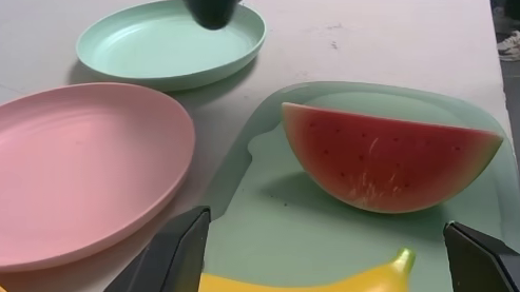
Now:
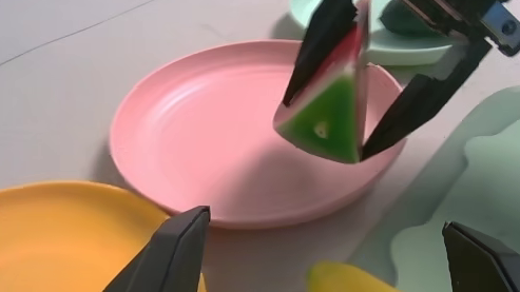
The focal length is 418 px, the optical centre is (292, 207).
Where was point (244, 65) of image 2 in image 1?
[38, 115]
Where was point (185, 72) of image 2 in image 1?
out of view
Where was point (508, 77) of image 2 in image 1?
[278, 81]
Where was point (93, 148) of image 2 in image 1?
out of view
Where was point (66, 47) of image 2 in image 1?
out of view
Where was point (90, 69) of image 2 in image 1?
out of view
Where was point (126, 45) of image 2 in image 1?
out of view
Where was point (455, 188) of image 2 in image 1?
[244, 180]
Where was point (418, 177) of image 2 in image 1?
[214, 179]
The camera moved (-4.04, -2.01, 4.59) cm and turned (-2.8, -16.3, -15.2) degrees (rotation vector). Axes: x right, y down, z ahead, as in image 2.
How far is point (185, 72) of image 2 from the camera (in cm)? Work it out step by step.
Same point in image 1: out of view, so can't triangulate
Depth ≈ 33.2 cm
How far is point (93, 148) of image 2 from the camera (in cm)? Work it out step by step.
Same point in image 1: out of view, so can't triangulate
Depth ≈ 31.5 cm
